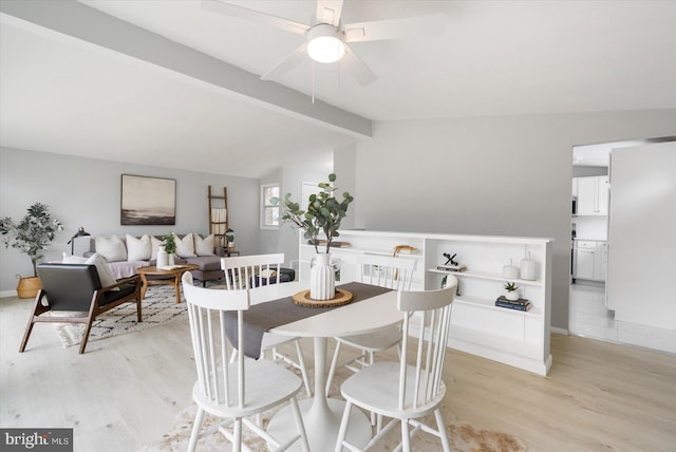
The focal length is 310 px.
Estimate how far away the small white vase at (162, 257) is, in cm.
456.6
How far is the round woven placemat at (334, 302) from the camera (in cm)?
176.5
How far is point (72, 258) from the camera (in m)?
3.240
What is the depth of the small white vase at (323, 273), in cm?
180.7
